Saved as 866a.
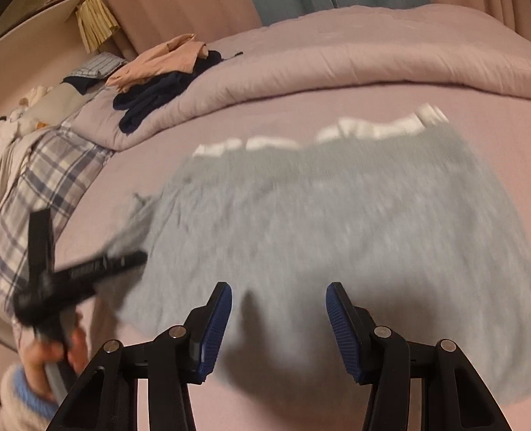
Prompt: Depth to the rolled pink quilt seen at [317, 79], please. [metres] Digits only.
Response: 0.335

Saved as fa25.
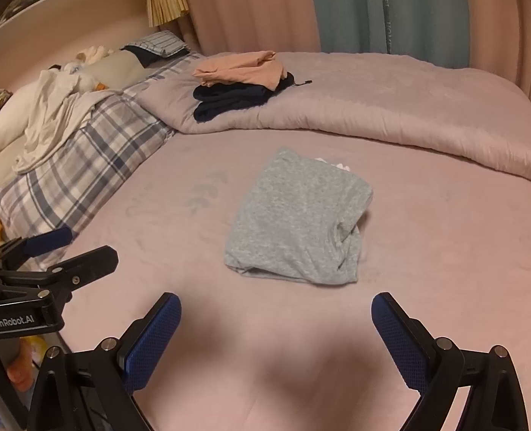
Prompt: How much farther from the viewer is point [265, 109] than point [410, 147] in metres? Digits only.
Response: 0.144

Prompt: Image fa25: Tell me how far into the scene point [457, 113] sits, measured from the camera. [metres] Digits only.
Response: 0.433

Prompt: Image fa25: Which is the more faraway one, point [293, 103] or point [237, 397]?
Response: point [293, 103]

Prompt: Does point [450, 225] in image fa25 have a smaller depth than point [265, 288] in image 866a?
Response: no

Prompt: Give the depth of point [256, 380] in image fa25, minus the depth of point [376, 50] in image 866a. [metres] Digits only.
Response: -0.046

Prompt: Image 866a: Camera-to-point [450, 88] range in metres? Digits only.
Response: 0.251

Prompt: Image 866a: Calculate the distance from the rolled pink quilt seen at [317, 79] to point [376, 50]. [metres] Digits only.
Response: 0.113

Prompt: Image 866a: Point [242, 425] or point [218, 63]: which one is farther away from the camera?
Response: point [218, 63]

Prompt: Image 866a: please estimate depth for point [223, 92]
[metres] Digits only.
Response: 0.418

